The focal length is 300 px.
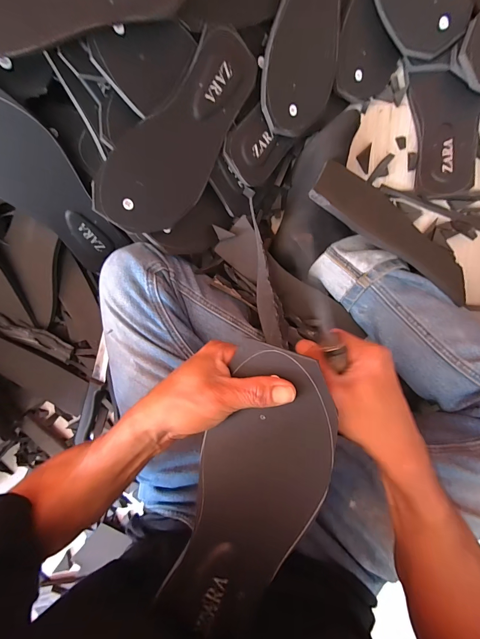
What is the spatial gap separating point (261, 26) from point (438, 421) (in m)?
0.534

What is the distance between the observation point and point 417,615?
10.08 inches

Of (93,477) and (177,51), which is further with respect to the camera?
(177,51)

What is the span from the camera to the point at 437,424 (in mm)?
370

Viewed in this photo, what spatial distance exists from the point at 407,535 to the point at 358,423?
4.49 inches

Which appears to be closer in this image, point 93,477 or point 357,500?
point 93,477

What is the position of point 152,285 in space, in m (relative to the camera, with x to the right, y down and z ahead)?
(-0.103, -0.040, 0.348)

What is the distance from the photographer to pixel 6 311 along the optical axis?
0.460 m

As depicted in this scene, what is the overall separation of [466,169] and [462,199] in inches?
1.58

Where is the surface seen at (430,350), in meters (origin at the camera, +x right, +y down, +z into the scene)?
(0.231, 0.037, 0.358)

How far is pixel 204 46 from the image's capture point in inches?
12.85

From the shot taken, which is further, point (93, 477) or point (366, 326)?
point (366, 326)

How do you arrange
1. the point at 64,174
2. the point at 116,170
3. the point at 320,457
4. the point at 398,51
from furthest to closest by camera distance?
the point at 398,51
the point at 64,174
the point at 116,170
the point at 320,457

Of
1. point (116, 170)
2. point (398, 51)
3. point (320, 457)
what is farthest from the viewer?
point (398, 51)

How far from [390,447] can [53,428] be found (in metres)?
0.548

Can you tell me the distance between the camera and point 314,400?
0.738 ft

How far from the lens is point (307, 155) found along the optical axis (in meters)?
0.420

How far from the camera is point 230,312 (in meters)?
0.398

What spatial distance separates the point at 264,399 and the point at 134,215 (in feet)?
0.842

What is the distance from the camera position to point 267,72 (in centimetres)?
36.2

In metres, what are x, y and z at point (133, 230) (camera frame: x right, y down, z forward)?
(-0.124, -0.104, 0.343)

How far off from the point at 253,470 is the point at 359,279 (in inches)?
10.91

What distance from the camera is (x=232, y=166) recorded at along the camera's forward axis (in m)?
0.384
